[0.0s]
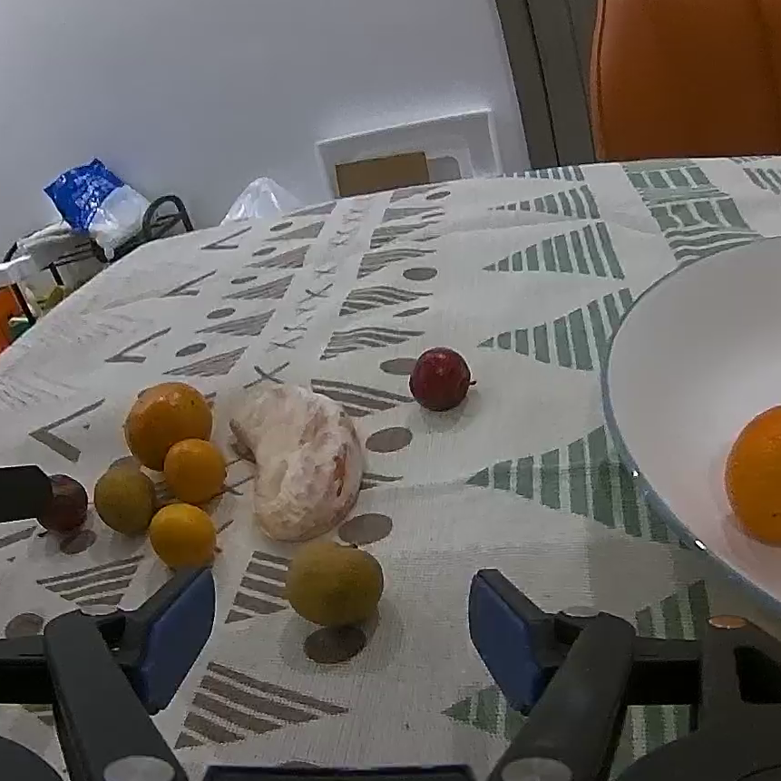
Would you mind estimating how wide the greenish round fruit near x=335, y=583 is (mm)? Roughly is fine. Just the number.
28
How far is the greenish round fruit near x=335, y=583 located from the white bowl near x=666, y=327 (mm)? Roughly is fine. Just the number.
145
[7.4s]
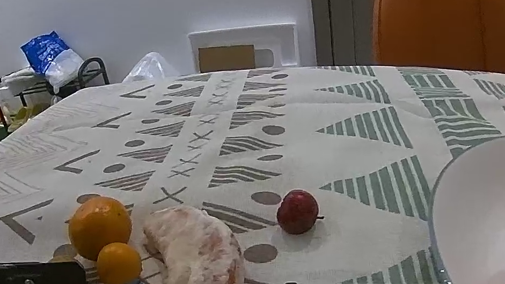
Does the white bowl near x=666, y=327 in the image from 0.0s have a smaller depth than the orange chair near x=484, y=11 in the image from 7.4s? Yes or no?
Yes
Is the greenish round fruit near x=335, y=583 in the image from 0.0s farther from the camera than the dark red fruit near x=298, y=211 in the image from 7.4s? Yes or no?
No
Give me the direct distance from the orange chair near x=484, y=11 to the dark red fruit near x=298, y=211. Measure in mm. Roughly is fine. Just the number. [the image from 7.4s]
664
